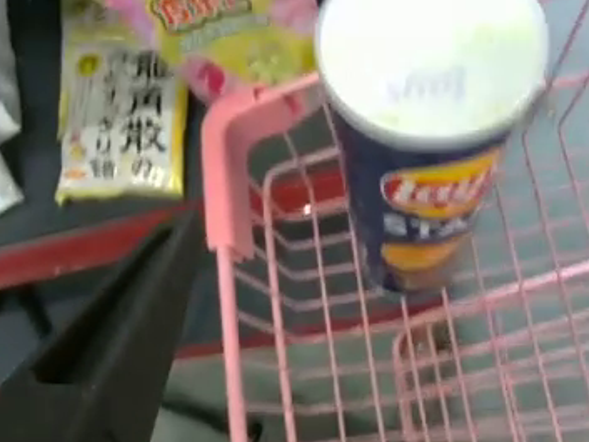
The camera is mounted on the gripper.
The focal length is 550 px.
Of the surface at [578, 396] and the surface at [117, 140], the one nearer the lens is the surface at [117, 140].
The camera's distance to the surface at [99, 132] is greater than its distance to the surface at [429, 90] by 40.1 cm.
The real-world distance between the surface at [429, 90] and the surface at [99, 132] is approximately 45.9 cm.
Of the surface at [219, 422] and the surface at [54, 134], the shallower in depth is the surface at [54, 134].
